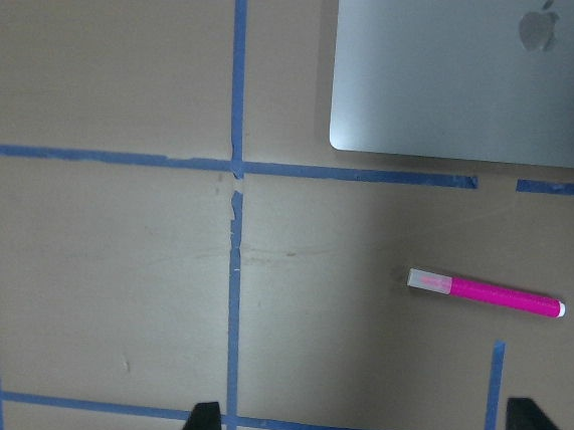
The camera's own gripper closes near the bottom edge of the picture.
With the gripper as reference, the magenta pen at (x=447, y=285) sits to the right.
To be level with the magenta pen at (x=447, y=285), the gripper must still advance 241 millimetres.
